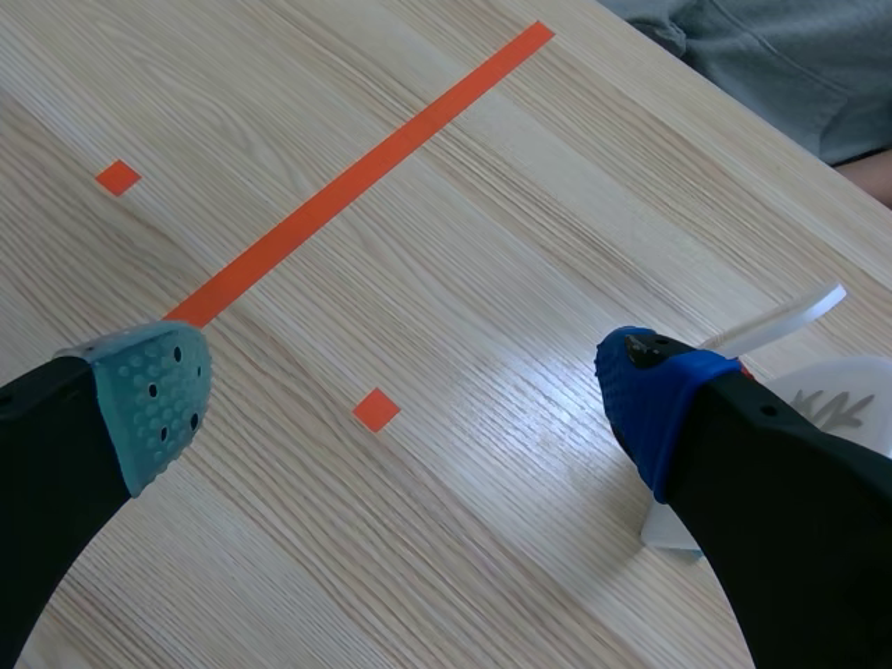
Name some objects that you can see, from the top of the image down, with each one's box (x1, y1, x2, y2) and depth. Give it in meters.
orange tape strip: [164, 22, 553, 328], 0.329 m
orange tape square: [96, 160, 141, 197], 0.338 m
white plastic container: [641, 284, 892, 551], 0.218 m
orange tape square: [353, 387, 400, 432], 0.315 m

